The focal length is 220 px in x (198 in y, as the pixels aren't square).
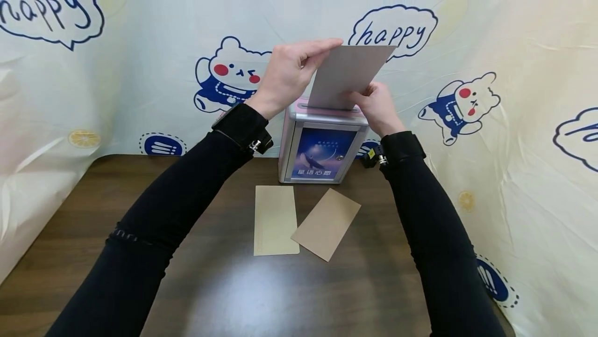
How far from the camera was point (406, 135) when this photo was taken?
37.7cm

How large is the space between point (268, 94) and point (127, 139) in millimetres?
564

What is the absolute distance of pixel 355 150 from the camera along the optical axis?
579mm

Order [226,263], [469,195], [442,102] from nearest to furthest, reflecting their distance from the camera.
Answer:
[226,263] < [469,195] < [442,102]

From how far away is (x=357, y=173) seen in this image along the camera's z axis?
710 millimetres

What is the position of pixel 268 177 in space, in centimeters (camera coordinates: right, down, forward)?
(-10.3, 3.4, 68.7)

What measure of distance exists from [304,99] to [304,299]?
48.8cm

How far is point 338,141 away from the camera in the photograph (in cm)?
54.9

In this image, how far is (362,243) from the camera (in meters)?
0.572

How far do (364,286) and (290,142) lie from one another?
1.335 ft

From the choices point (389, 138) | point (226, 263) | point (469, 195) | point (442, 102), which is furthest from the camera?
point (442, 102)

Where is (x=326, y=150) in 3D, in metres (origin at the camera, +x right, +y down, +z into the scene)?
(0.068, -0.051, 0.570)

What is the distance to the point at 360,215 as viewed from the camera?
631 millimetres

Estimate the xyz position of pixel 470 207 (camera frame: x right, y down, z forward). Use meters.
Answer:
(0.436, 0.112, 0.561)

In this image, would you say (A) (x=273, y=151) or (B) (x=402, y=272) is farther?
(A) (x=273, y=151)

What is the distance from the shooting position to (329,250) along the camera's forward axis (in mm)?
544

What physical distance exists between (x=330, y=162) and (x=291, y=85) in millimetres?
349

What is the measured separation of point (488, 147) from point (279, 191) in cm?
52.9

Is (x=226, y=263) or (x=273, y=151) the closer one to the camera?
(x=226, y=263)

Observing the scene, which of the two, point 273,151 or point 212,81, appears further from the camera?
point 273,151

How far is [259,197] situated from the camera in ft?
2.037

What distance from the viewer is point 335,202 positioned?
627mm

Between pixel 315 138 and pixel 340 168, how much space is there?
0.156m
